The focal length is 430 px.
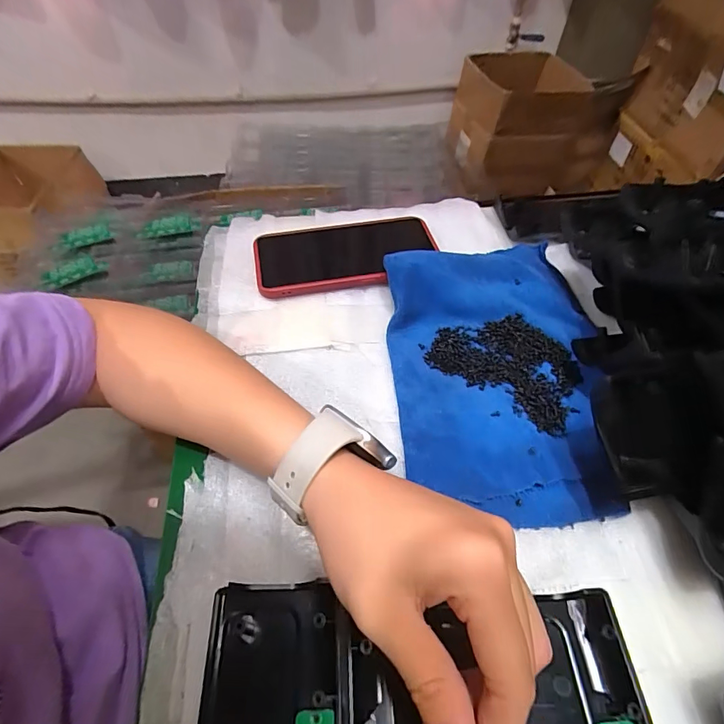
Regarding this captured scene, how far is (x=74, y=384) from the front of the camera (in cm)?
27.7

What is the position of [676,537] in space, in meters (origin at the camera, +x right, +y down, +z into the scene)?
(0.190, 0.106, 0.261)

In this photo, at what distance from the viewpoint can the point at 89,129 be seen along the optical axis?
138.4cm

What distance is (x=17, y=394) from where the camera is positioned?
9.60 inches

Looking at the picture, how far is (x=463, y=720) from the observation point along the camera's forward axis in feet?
0.499

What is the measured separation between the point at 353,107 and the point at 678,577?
163.8 centimetres

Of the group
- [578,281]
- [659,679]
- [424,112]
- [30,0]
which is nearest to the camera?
[659,679]

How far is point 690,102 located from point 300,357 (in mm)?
1427

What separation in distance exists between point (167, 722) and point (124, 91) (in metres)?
1.614

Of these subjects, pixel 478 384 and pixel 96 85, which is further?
pixel 96 85

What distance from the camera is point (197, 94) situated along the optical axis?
4.452 feet

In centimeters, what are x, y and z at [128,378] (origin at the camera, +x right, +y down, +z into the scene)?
(-14.7, 1.0, 27.2)

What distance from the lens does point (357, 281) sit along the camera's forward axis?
1.225ft

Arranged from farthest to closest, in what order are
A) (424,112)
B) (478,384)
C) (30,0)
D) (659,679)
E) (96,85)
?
(424,112) > (96,85) > (30,0) > (478,384) > (659,679)

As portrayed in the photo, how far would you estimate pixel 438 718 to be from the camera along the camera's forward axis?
0.504 feet

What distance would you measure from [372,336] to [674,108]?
1413mm

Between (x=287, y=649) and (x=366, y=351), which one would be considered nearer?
(x=287, y=649)

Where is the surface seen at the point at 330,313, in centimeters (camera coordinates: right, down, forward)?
(-2.7, -4.1, 36.4)

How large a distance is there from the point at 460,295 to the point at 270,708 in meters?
0.290

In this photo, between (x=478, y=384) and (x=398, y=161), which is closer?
(x=478, y=384)

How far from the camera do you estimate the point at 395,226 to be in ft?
1.383

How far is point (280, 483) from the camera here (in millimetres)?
203

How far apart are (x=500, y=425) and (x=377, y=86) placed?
4.905ft
